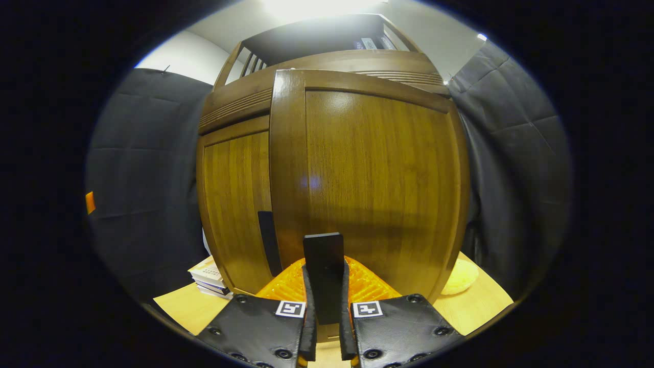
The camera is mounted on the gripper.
the depth at the spot at pixel (298, 132)? I need it in cm.
Answer:
13.8
Tell me the distance between the spot at pixel (390, 130) and the spot at pixel (227, 254). I need it in cm.
Answer:
44.4
What's the depth to the spot at pixel (227, 254)? I need it in cm.
Answer:
32.4
please estimate depth for the spot at pixel (246, 219)
I need it in cm.
Answer:
28.9
If you measured from the camera, would the spot at pixel (261, 254) or the spot at pixel (323, 224) be closer?
Answer:
spot at pixel (323, 224)
How far is the spot at pixel (390, 130) from where the picture was taken? I need it in cm.
Answer:
15.4
Depth to the spot at pixel (332, 183), please. I need it in cm.
Answer:
15.1
